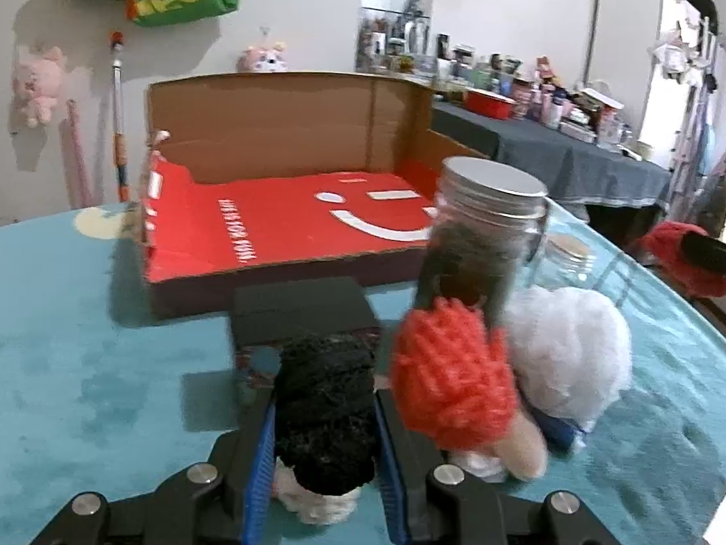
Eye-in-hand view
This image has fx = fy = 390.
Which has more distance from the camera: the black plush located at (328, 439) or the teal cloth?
the teal cloth
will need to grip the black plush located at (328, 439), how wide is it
1.1 in
